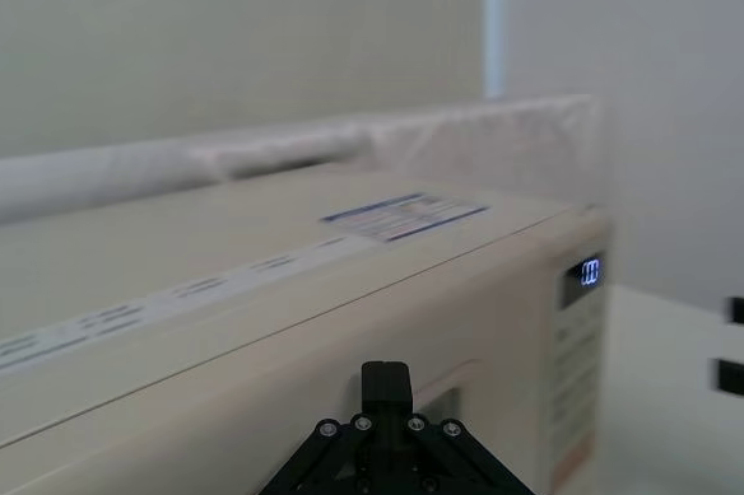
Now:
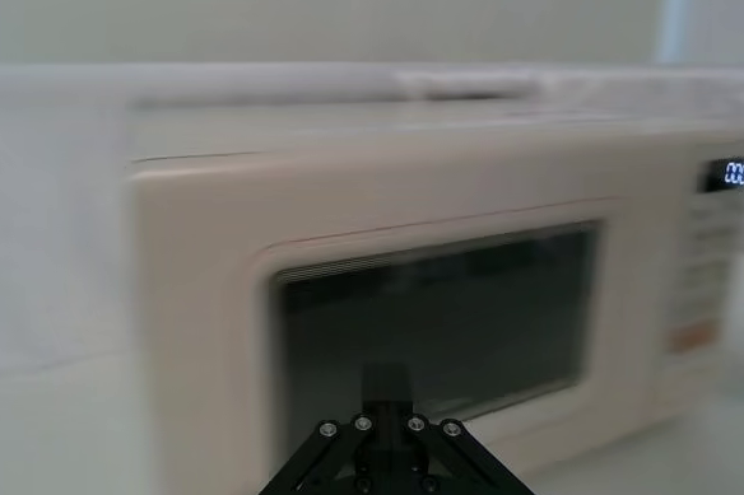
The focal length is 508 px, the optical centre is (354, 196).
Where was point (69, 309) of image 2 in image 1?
out of view
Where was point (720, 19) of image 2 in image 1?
[534, 48]
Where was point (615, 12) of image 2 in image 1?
[439, 45]
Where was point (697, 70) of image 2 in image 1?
[522, 103]
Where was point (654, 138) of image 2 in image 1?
[504, 265]
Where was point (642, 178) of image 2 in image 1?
[497, 323]
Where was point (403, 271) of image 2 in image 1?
out of view
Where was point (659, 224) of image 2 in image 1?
[522, 365]
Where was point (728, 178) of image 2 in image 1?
[584, 281]
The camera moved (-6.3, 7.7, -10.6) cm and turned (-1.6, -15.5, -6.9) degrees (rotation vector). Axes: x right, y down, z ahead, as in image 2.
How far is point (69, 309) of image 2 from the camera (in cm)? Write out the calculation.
Same point in image 1: out of view, so can't triangulate
Depth ≈ 49.5 cm
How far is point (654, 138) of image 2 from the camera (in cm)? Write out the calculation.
Same point in image 1: (504, 265)
Lens distortion: small
Corrected for the turn = (504, 265) rotated by (1.6, 15.5, 6.9) degrees = (659, 287)
Parallax in y = 287 - 138 = 149 px
Pixels from centre = 287 - 196 = 91 px
Depth = (focal length × move down - pixels from centre × move ahead) / parallax = (508 × 7.7 - 91 × (-10.6)) / 149 = (3911.6 - (-964.6)) / 149 = 4876.2 / 149 = 32.7 cm
